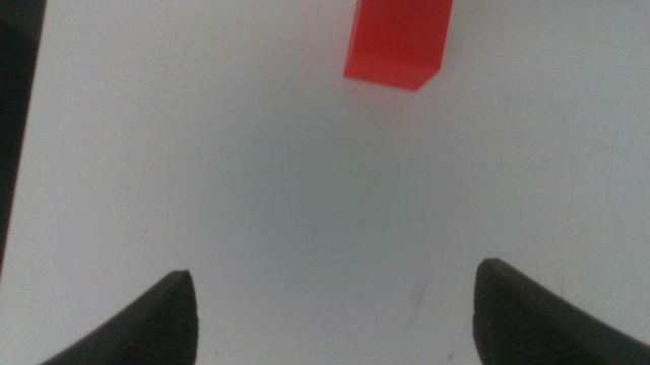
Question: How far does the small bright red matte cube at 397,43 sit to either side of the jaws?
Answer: Approximately 0.036 meters to the right.

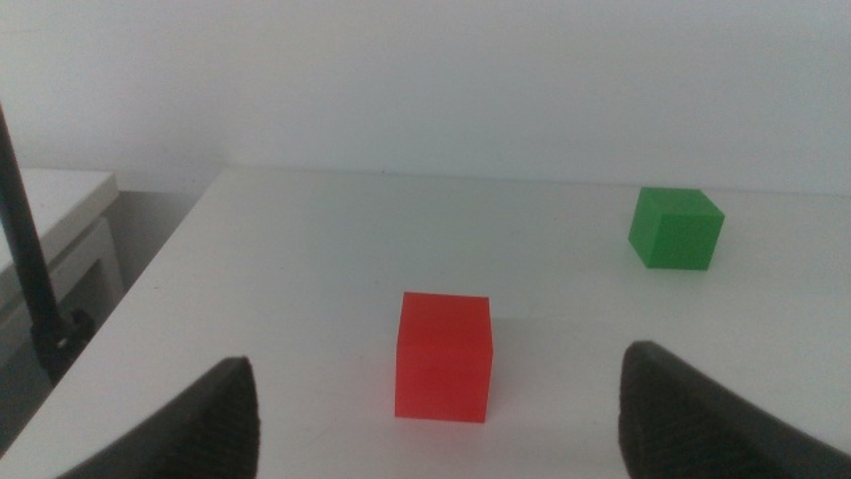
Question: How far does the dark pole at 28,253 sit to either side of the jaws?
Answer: Approximately 0.284 meters to the left.

